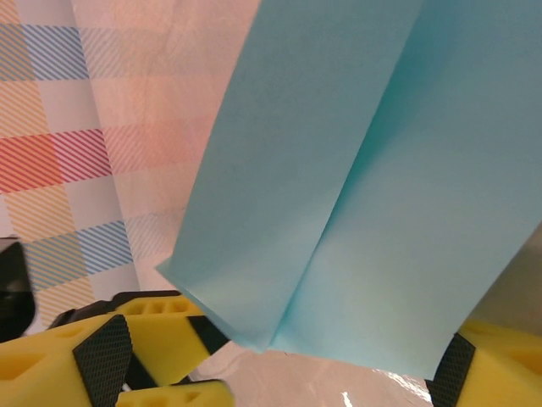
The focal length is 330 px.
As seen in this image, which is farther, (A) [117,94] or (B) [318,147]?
(A) [117,94]

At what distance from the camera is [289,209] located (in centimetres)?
8.6

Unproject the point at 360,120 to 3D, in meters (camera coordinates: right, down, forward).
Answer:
(0.021, -0.019, 0.076)

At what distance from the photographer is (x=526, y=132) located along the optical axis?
0.066m

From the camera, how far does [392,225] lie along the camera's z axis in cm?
7.9

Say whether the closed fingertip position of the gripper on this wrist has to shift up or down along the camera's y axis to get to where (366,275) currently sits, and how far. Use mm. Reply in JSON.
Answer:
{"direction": "up", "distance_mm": 18}

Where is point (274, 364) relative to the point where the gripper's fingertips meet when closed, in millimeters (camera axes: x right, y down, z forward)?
(3, 66, 118)

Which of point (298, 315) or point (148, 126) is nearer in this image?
point (298, 315)

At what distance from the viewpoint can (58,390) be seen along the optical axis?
6.4cm

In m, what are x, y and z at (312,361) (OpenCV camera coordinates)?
(0.024, 0.081, 0.172)

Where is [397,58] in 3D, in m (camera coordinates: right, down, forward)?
(0.028, -0.031, 0.070)

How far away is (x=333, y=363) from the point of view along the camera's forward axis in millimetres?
157

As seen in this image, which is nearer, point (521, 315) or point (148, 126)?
point (521, 315)

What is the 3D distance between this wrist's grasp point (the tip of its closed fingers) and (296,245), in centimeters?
2.6

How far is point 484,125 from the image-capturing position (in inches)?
2.72

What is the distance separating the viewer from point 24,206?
541 mm

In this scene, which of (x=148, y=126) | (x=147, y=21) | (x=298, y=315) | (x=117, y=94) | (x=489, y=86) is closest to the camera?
(x=489, y=86)

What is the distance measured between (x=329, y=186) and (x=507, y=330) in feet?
0.171

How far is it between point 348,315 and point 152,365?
0.132m

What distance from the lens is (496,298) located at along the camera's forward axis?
0.088 metres

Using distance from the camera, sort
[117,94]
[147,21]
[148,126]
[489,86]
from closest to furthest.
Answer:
[489,86]
[147,21]
[148,126]
[117,94]

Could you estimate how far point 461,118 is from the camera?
0.070m

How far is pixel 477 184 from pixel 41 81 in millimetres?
657

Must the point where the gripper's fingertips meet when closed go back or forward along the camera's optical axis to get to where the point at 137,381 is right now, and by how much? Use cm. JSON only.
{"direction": "forward", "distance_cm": 7.9}

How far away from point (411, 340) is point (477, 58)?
0.066 meters

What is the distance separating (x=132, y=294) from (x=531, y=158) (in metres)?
0.197

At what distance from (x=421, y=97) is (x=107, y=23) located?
1.308 ft
